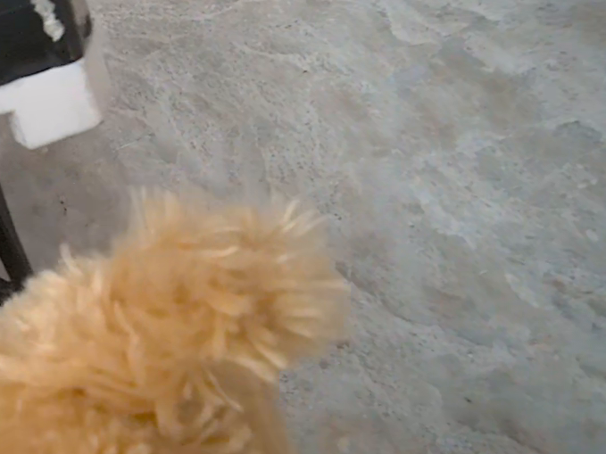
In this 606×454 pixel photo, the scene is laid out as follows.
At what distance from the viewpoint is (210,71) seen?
1.226ft

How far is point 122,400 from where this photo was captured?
0.277 feet

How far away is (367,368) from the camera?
317 millimetres

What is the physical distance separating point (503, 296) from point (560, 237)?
1.67 inches

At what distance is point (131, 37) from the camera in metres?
0.376

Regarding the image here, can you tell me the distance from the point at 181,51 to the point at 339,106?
9.8 cm

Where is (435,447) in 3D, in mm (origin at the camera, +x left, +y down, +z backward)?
(-50, 89, -309)

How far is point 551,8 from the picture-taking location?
1.395 feet

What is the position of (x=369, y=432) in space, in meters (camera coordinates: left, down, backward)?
(-0.024, 0.086, -0.306)

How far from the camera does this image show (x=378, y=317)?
328 mm

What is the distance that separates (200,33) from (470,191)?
0.171 meters

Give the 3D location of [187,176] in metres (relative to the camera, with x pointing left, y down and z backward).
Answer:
(0.064, -0.026, -0.342)

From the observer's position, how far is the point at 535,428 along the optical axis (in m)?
0.321

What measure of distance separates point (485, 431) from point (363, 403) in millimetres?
49

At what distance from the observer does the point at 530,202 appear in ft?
1.211

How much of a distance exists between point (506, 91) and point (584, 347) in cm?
13.2

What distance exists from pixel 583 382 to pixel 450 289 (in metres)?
0.059

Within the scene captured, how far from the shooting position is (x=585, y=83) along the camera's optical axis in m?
0.405
